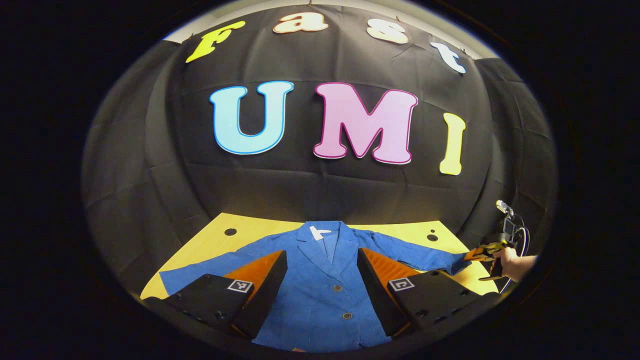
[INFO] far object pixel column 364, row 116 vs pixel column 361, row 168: pixel column 361, row 168
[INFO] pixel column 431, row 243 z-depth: 50.8 cm
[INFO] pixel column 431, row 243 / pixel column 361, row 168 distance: 47.3 cm
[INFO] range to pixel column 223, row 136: 50.1 cm
